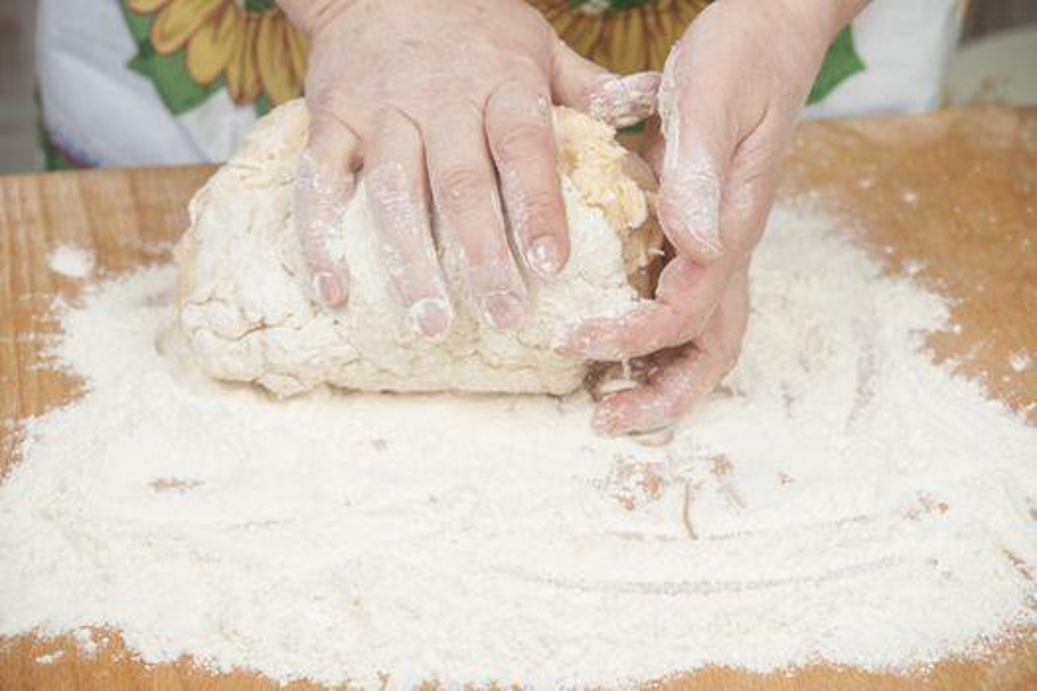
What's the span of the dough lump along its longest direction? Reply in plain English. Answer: In the real world, the longest dimension of the dough lump is about 17.5 centimeters.
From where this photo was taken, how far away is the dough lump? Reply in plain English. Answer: Along the camera's viewing axis, the dough lump is 71.6 centimeters out.
